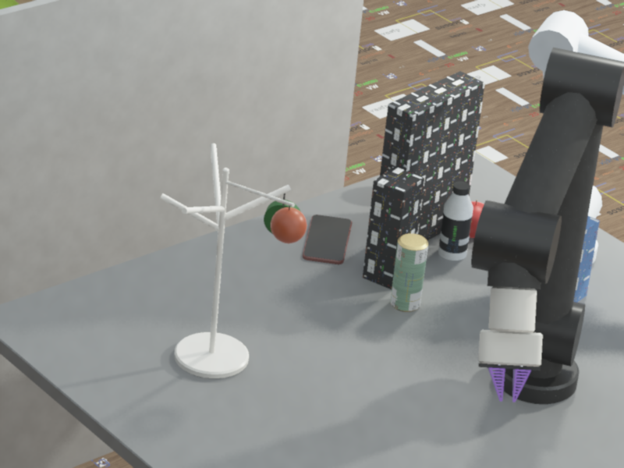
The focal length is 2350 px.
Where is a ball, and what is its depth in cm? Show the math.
Location: (288, 225)
Opposite edges: (271, 225), (306, 225)
Apparent span = 306 - 271 = 35 px
Physical span ≈ 5.5 cm
Distance from the camera = focal length · physical span / apparent span = 2350 · 5.5 / 35 = 369.3 cm
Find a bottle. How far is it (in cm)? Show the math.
Location: (456, 223)
Opposite edges: (451, 260), (462, 182)
Apparent span = √((462 - 451)² + (260 - 182)²) = 79 px
Physical span ≈ 15.0 cm
Distance from the camera = focal length · physical span / apparent span = 2350 · 15.0 / 79 = 446.2 cm
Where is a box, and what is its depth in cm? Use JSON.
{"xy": [435, 140], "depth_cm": 422.1}
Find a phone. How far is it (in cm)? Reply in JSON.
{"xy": [327, 239], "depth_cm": 429.8}
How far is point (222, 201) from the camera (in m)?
3.785
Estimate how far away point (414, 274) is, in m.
4.082
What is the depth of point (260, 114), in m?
4.767
